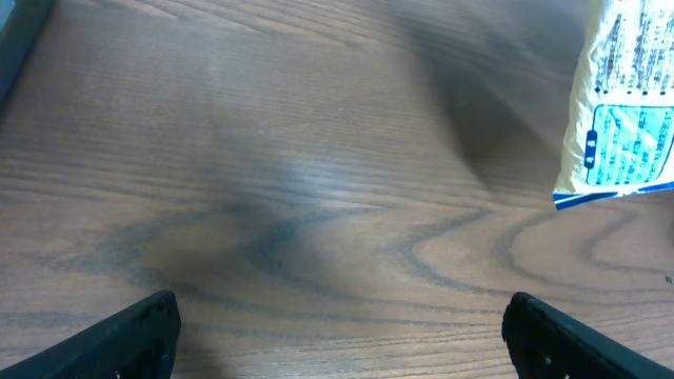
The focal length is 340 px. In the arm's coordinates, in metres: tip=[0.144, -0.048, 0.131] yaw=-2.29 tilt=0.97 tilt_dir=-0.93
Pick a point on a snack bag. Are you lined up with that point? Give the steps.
Snack bag: pixel (627, 105)
Going straight down, the gripper lands at: (272, 341)
Offset right in the picture: about 0.189 m
Offset up in the picture: about 0.129 m
Picture right, in the arm's axes = (cos(yaw), sin(yaw)) = (cos(-2.29), sin(-2.29)) = (-0.659, -0.752)
Picture up, in the arm's axes = (-sin(yaw), cos(yaw)) = (0.752, -0.659)
Move = offset right * picture right + offset up * picture up = 0.189 * (-0.659, -0.752) + 0.129 * (0.752, -0.659) = (-0.028, -0.227) m
Goal = tip + move = (0.144, -0.048) + (-0.028, -0.227) = (0.116, -0.275) m
Length of the move = sqrt((-0.028)^2 + (-0.227)^2) = 0.229 m
Lined up (within 0.02 m)? 0.229 >= 0.02, so no
